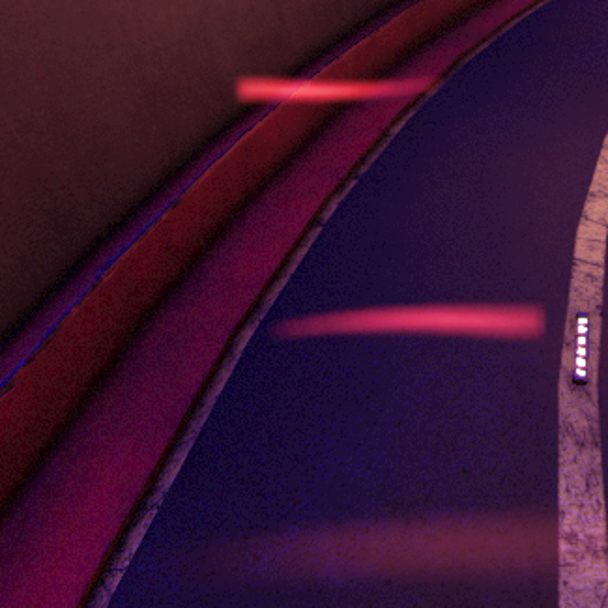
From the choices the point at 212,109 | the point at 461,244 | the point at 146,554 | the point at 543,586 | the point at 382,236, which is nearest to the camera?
the point at 543,586

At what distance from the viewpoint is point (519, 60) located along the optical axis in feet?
48.5

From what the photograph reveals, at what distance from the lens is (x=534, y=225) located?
992 cm

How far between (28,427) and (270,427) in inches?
120

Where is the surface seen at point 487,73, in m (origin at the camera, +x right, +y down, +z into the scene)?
(4.86, -6.09, 14.61)

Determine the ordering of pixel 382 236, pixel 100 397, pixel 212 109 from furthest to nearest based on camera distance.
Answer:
pixel 212 109 > pixel 382 236 > pixel 100 397

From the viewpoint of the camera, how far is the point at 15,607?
7.44 meters

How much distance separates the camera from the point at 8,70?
7959 millimetres

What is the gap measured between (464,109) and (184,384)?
9054mm

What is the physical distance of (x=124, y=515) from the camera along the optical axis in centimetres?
787

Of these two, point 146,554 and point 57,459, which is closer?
point 146,554

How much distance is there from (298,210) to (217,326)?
3.09m

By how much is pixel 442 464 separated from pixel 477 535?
880 mm

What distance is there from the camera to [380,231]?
10825 millimetres

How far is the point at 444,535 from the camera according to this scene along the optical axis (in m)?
6.81

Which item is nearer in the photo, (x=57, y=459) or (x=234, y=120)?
(x=57, y=459)

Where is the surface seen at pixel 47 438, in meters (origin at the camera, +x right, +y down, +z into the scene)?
(-3.32, 1.65, 8.83)

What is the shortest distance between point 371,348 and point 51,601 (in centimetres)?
460

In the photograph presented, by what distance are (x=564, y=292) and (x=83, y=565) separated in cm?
700

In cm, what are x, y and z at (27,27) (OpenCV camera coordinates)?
(-376, -380, 803)

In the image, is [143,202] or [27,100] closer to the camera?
[27,100]

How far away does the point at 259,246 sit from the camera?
1112cm

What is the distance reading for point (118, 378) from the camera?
9528 millimetres
